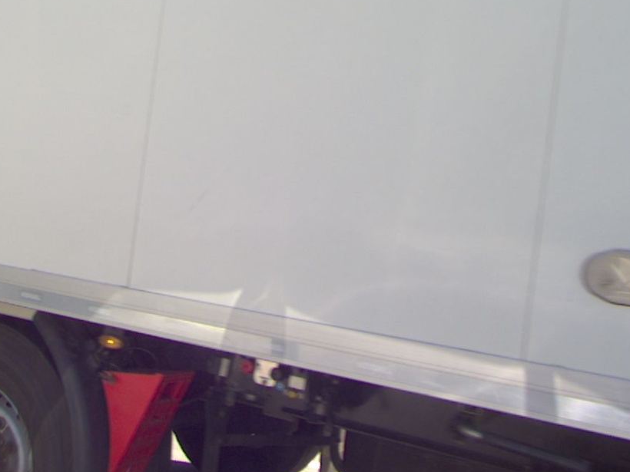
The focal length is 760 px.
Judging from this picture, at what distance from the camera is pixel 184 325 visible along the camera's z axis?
235 cm

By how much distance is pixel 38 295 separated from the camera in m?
2.58

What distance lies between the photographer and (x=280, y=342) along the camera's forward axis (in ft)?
6.89

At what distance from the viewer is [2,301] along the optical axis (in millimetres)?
2618

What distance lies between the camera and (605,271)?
188 cm

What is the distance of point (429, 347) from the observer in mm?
2022
